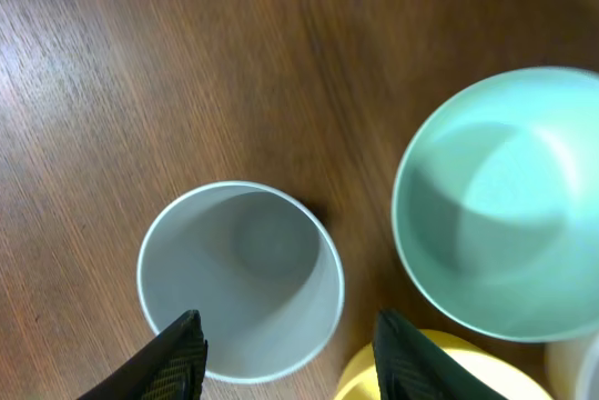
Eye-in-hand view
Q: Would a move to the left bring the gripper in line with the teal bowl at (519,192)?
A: No.
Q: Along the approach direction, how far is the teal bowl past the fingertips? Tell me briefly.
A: Looks like 113 mm.
